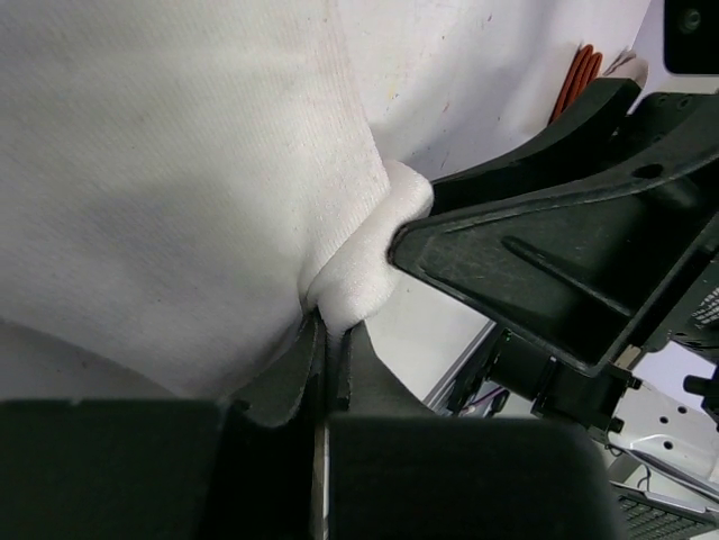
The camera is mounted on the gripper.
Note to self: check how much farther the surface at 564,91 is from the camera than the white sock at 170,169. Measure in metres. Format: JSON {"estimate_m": 0.240}
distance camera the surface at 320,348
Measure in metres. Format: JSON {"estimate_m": 0.111}
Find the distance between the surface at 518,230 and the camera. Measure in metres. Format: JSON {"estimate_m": 0.131}
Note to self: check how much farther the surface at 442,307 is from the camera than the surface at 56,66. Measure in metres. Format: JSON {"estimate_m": 0.234}
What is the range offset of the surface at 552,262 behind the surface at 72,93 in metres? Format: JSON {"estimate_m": 0.067}
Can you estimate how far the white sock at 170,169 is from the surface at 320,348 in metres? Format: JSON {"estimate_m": 0.054}
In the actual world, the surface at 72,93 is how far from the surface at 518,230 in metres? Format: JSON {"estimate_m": 0.113}
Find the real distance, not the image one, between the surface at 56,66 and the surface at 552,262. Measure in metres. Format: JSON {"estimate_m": 0.130}
